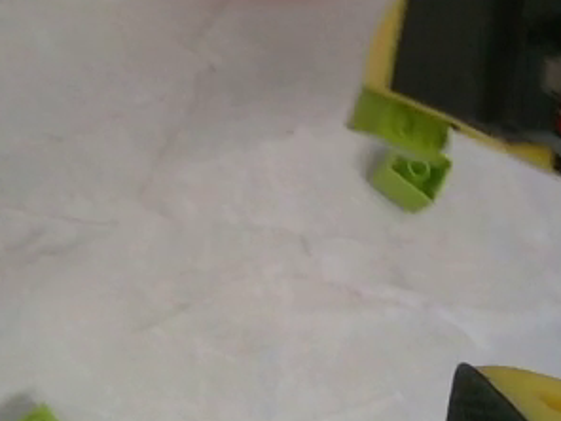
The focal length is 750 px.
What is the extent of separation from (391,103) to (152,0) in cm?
18.0

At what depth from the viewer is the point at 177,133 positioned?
0.380 m

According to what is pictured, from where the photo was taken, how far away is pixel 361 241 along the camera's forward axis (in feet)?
1.324

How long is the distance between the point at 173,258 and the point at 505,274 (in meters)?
0.192

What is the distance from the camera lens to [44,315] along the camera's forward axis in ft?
1.066

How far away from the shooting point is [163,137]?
37.6cm

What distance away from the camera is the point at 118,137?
0.366 m

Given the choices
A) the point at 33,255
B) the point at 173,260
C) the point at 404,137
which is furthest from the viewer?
the point at 173,260

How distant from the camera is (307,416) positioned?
36.0cm

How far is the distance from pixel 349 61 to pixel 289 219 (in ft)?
0.369

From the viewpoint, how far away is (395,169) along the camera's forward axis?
16.06 inches

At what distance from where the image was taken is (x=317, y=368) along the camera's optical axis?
37.0cm

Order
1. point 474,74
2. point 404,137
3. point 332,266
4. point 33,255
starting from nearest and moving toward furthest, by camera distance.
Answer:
point 474,74 → point 404,137 → point 33,255 → point 332,266

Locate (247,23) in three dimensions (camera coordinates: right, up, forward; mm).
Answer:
(-19, 108, 422)

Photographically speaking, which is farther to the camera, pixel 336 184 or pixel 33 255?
pixel 336 184

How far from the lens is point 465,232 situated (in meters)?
0.434

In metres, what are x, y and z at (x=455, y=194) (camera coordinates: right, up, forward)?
(0.100, 0.010, 0.440)

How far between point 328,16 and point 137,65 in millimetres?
130

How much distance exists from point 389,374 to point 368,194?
0.311ft

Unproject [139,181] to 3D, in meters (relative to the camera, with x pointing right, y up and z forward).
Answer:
(-0.070, 0.015, 0.363)

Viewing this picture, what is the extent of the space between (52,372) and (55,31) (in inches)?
6.73

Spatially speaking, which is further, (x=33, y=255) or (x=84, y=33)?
(x=84, y=33)
